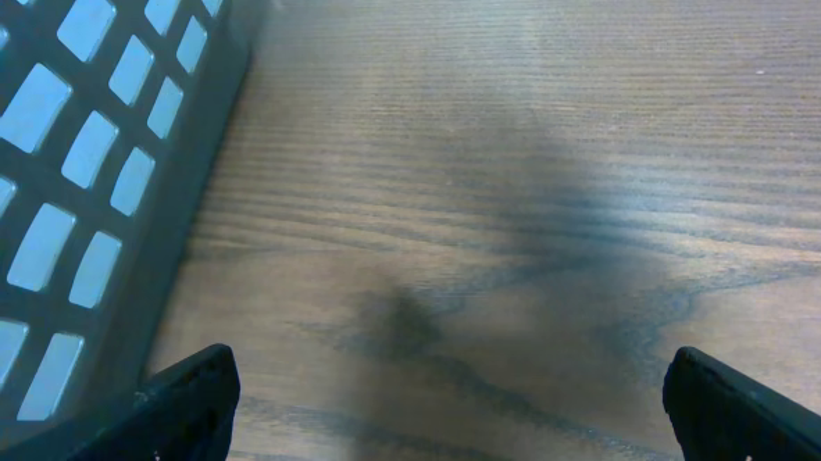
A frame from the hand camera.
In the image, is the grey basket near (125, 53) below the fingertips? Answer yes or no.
No.

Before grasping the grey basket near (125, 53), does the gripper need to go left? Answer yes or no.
Yes.

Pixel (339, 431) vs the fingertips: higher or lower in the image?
Pixel (339, 431) is lower in the image.

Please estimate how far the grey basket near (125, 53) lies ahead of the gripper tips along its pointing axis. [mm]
Looks like 101 mm.

